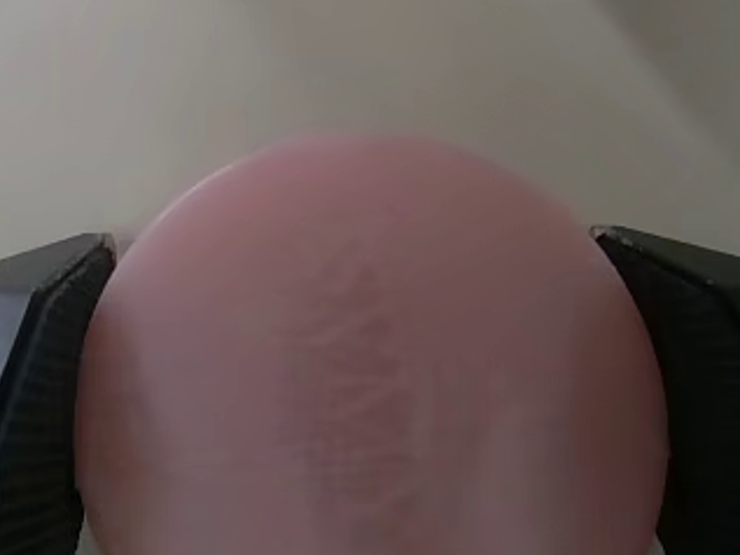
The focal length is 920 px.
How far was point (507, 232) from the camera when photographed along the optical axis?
0.08 meters

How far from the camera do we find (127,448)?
7.7 cm

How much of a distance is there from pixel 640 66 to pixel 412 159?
49mm

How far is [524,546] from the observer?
0.259ft

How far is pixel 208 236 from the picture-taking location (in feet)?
0.27

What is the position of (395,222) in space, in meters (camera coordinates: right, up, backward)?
(0.002, 0.005, -0.083)

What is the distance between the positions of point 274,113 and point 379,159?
35 millimetres

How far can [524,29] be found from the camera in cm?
12.1

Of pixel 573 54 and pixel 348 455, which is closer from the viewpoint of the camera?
pixel 348 455

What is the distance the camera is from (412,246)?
82 mm

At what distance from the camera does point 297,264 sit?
8.1 cm

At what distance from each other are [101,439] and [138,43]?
0.06 meters

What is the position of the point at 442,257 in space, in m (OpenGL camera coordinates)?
(0.006, 0.002, -0.082)

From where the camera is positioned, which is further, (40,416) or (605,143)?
(605,143)

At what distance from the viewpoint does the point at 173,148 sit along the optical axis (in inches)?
4.45

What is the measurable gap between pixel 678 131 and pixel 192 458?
7.3 centimetres

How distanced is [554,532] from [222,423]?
0.092 ft

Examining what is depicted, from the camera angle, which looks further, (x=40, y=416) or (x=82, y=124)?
(x=82, y=124)

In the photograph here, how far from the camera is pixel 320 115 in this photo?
116 millimetres

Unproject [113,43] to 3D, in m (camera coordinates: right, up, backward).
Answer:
(-0.034, 0.031, -0.118)

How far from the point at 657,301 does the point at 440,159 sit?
2.3 centimetres
